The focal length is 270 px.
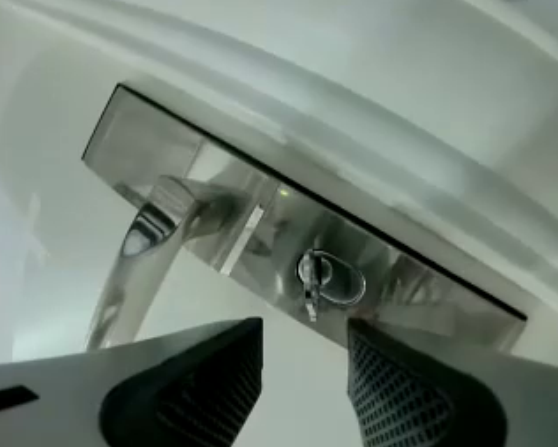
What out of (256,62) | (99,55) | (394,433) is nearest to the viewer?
(394,433)

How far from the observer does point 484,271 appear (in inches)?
5.03

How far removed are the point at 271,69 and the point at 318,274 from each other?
110 millimetres

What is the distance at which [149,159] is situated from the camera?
0.169 meters

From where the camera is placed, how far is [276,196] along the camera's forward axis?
0.474 ft

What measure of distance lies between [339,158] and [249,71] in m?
0.064

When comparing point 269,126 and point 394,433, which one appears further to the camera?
point 269,126

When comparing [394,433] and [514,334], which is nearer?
[394,433]

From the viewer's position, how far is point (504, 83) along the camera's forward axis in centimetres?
8.1

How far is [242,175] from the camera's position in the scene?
148 millimetres

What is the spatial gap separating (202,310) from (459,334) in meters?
0.161

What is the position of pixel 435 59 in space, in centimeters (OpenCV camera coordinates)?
(6.7, -7.0, 9.0)

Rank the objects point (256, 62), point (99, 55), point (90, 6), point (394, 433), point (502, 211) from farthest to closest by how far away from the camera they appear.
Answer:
point (99, 55)
point (90, 6)
point (256, 62)
point (502, 211)
point (394, 433)

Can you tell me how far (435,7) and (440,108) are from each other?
0.046 metres

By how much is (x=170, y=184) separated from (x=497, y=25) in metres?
0.158

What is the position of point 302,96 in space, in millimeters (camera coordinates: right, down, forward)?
(11, -60, 116)

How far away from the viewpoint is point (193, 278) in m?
0.175

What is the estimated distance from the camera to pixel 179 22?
0.412 feet

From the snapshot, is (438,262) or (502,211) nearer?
(502,211)

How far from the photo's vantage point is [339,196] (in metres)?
0.147

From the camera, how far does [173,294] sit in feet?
0.589

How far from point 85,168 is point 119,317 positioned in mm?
145

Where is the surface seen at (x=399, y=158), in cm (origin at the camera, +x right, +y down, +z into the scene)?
(5.4, -2.9, 10.9)
